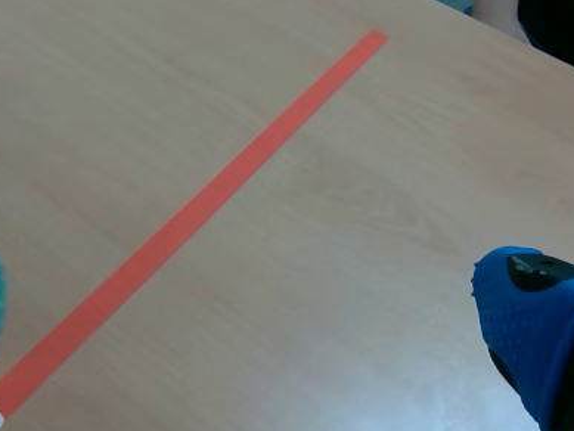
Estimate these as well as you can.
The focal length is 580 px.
**Quick one: depth of the point at [306, 244]?**
approx. 409 millimetres

**What's the range from the camera to the point at [189, 366]?**
approx. 343 millimetres

**Please identify which of the point at [194, 371] and the point at [319, 166] is nearest the camera.**
the point at [194, 371]

**Which is farther away in this picture, the point at [83, 391] or the point at [403, 117]?**
the point at [403, 117]

